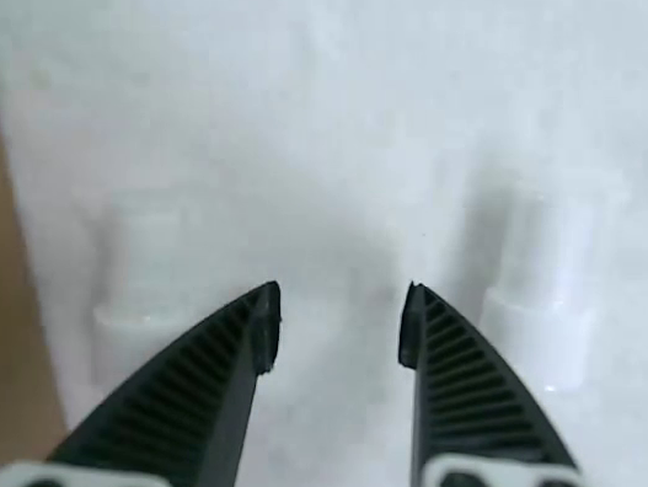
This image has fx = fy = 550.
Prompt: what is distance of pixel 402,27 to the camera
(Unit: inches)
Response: 5.3 in

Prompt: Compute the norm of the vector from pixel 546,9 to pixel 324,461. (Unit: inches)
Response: 5.4 in

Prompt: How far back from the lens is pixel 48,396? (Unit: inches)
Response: 6.4 in

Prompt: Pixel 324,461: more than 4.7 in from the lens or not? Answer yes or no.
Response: yes

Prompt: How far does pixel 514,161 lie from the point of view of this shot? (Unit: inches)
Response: 5.6 in

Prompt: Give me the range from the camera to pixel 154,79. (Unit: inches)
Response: 5.5 in

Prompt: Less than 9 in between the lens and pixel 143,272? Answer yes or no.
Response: yes

